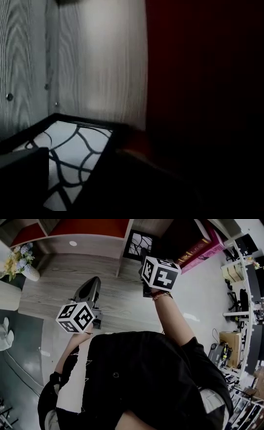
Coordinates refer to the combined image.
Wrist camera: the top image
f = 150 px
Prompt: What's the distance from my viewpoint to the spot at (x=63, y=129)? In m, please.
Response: About 0.142 m.

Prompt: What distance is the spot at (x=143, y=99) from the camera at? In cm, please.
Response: Roughly 19.7 cm from the viewpoint.

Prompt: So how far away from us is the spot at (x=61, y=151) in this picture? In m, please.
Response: 0.117 m from the camera.

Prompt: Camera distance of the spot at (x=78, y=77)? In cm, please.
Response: Estimated at 19.9 cm.

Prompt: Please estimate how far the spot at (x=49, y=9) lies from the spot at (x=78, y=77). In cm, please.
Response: I get 10.7 cm.

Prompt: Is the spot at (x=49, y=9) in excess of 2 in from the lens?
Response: Yes

